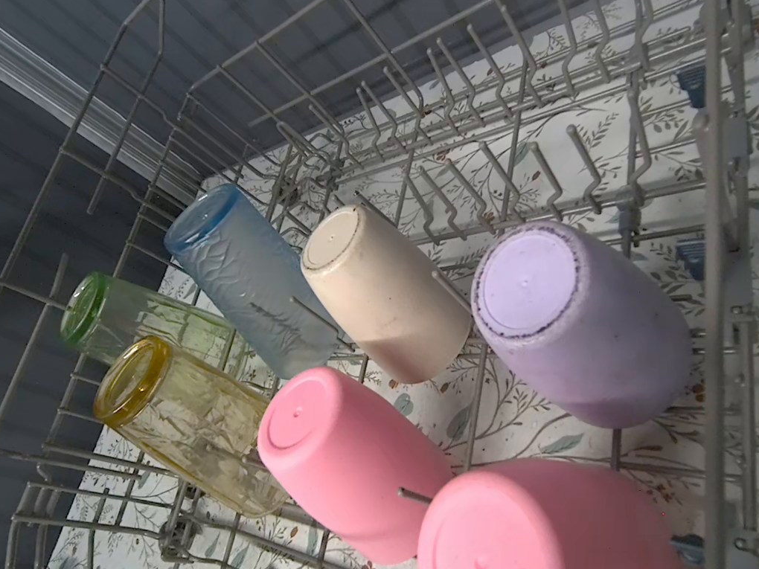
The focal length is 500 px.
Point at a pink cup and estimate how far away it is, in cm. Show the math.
Location: (340, 447)
Opposite edges: (312, 516), (396, 410)
Apparent size = √((396 − 312)² + (516 − 410)²) = 135 px
Real size ≈ 6.8 cm
Depth = focal length × real size ÷ apparent size = 500 × 6.8 ÷ 135 = 25.2 cm
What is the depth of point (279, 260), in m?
0.376
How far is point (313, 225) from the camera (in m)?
0.604
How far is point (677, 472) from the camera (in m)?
0.270
